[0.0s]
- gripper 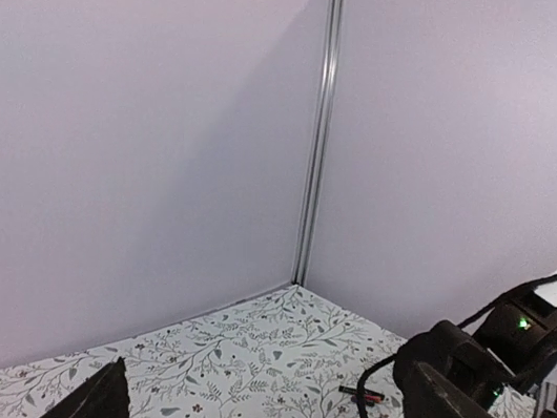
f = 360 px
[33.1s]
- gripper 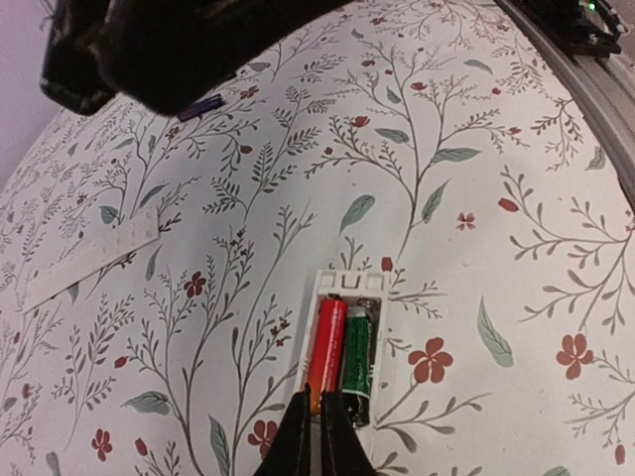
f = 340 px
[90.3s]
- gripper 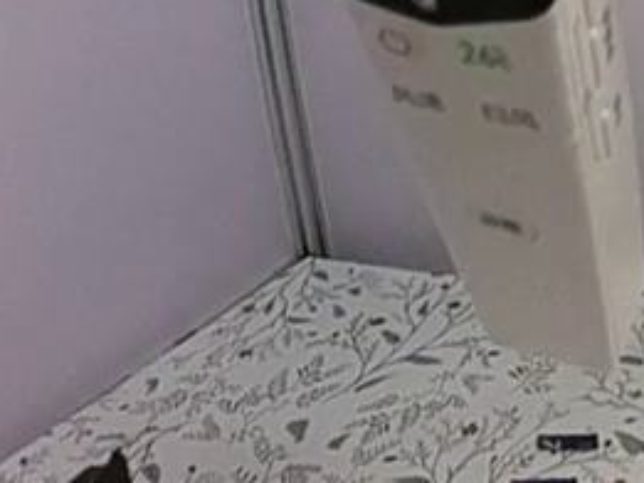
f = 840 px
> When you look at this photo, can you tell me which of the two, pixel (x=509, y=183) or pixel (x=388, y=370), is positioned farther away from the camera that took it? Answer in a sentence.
Seen from the camera, of pixel (x=509, y=183) and pixel (x=388, y=370) the further one is pixel (x=388, y=370).
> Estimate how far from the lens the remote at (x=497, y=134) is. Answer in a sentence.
Along the camera's viewing axis, the remote at (x=497, y=134) is 10.5 cm out.
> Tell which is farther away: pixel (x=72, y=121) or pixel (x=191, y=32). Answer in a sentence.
Of the two, pixel (x=72, y=121) and pixel (x=191, y=32), the farther is pixel (x=191, y=32).
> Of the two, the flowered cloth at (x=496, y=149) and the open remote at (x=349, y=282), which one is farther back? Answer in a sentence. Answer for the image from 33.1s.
Checking the flowered cloth at (x=496, y=149) against the open remote at (x=349, y=282), the farther from the camera turns out to be the flowered cloth.
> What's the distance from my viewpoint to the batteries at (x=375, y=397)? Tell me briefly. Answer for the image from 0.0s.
The scene depth at the batteries at (x=375, y=397) is 57.2 cm.
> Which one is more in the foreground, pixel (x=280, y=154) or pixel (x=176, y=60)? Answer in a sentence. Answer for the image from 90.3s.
In the depth comparison of pixel (x=280, y=154) and pixel (x=176, y=60), the closer one is pixel (x=176, y=60).
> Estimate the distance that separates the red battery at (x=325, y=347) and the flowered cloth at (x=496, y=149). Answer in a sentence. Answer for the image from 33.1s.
The distance from the red battery at (x=325, y=347) to the flowered cloth at (x=496, y=149) is 14.7 cm.
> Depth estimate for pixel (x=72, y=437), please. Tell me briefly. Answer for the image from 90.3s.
The distance between the lens and pixel (x=72, y=437) is 68.9 cm.
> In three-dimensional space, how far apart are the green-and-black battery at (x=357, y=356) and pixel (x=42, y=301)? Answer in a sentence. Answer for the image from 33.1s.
The distance from the green-and-black battery at (x=357, y=356) to pixel (x=42, y=301) is 24.3 cm.
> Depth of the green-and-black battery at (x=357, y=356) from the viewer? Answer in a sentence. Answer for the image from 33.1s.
The green-and-black battery at (x=357, y=356) has a depth from the camera of 10.7 cm.
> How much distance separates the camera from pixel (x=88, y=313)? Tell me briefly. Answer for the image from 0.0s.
Looking through the camera, pixel (x=88, y=313) is about 58.9 cm away.
